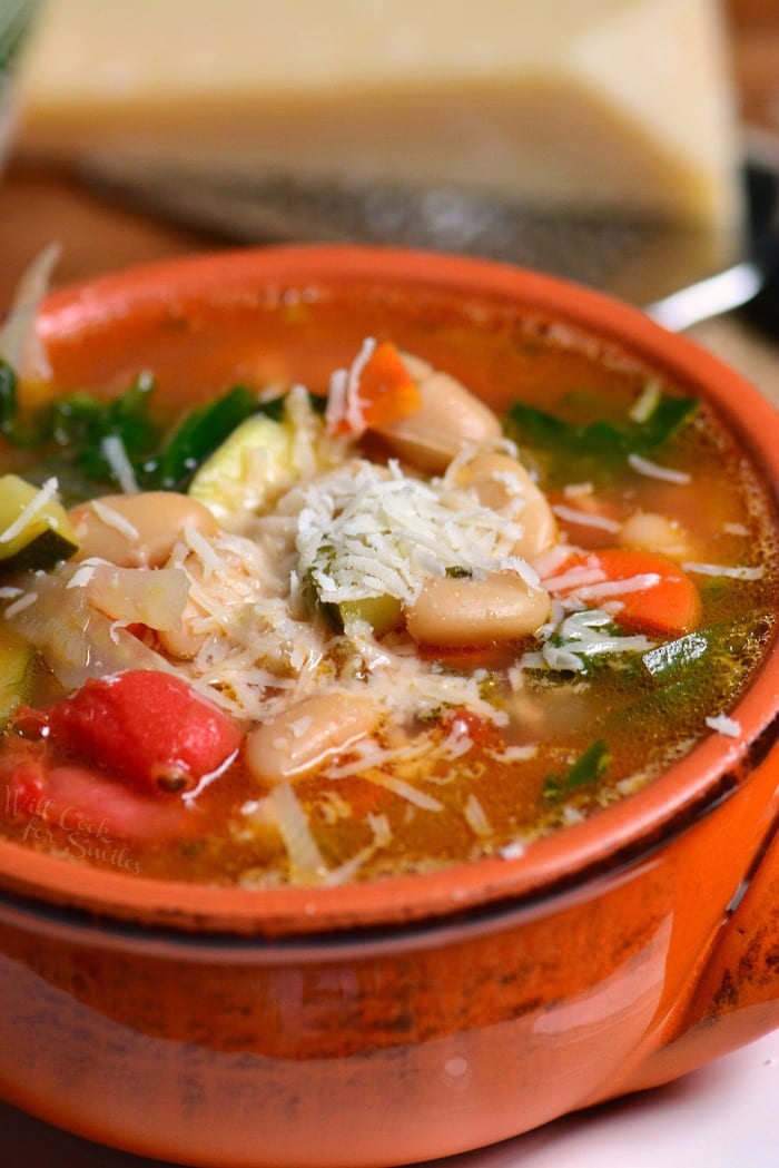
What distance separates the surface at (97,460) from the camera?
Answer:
around 32.8cm
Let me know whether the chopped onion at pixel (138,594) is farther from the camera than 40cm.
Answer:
no
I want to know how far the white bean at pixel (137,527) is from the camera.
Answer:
around 29.6cm
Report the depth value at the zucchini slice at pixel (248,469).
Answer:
around 31.5cm
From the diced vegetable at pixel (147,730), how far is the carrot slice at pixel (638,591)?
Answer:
around 7.1cm
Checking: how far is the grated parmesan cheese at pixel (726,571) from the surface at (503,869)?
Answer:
around 7.2cm
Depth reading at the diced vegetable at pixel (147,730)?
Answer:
around 26.3cm
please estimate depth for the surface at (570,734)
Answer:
around 26.9cm
